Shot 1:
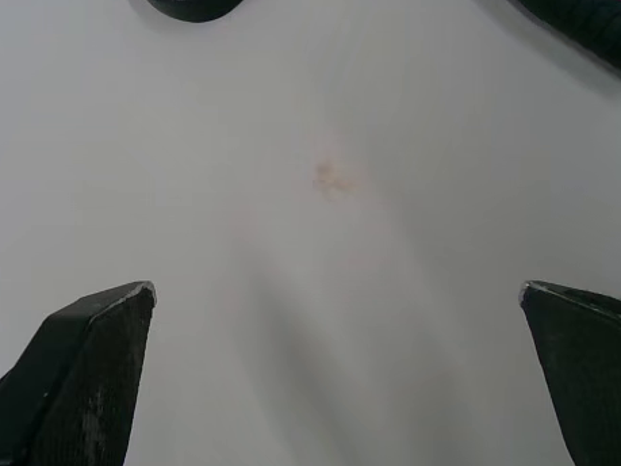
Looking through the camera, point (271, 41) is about 163 mm away.
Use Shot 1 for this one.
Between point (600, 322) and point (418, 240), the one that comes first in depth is point (600, 322).
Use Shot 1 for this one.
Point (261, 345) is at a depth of 152 mm.
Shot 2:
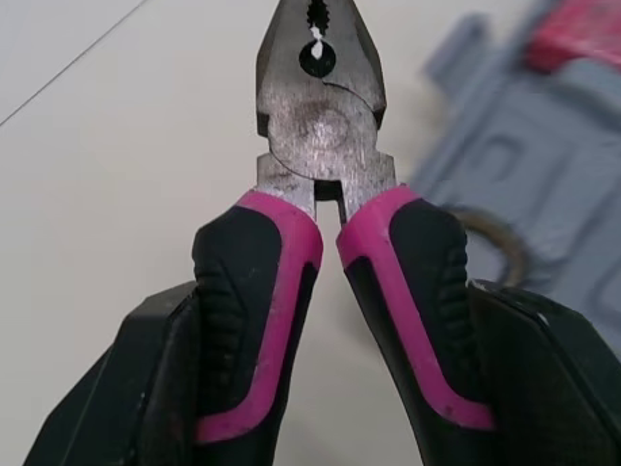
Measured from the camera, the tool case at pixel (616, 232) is 192 mm away.
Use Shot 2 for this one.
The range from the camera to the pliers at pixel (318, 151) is 100 mm.
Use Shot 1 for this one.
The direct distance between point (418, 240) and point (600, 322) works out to 73 mm.
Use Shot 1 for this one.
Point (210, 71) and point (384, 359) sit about 102 mm from each other.
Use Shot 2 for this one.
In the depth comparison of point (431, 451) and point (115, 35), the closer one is point (431, 451).
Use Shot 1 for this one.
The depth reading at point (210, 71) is 166 mm.
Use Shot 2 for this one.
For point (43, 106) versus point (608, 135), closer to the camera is point (608, 135).
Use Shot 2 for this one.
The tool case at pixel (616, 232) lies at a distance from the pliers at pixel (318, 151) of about 142 mm.
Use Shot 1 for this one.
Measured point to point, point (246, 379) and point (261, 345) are 10 mm apart.
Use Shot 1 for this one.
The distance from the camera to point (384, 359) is 146 mm.
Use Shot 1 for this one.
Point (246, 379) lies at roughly 150 mm from the camera.
